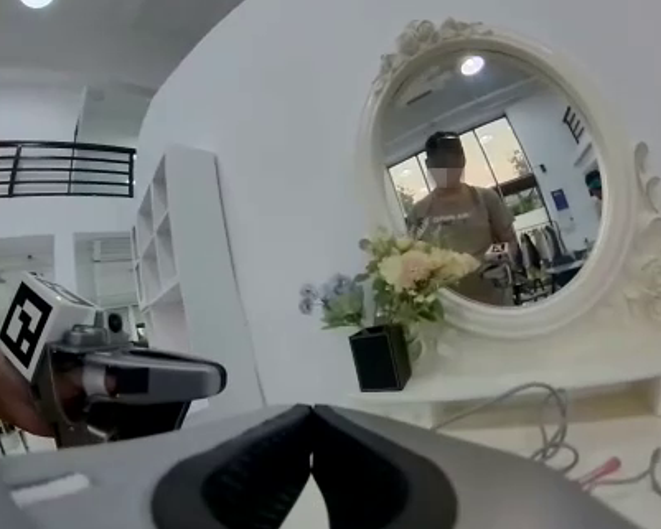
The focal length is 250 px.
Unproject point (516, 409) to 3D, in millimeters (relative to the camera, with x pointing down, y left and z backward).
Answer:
(256, -345, -356)

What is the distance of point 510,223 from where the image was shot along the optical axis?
0.45 metres

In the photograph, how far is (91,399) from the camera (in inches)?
4.73

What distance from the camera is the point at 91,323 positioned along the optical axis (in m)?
0.15

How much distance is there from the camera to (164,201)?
1153 mm

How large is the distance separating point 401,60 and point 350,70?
191 mm

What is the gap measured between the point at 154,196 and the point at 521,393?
5.212ft

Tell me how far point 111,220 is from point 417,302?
3.46 m

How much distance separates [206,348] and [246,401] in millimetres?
296

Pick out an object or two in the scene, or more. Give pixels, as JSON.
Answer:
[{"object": "oval mirror", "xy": [510, 200]}]

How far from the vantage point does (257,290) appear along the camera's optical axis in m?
0.97

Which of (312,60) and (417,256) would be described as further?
(312,60)

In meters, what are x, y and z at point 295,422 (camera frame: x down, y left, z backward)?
(0.064, 0.013, -0.088)

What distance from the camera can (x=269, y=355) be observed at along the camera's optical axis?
946 millimetres

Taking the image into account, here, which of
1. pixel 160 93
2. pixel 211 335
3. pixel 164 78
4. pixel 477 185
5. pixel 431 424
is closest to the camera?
pixel 431 424

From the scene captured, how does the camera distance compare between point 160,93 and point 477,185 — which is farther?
point 160,93

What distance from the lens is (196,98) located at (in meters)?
1.36

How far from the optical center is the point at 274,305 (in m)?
0.90
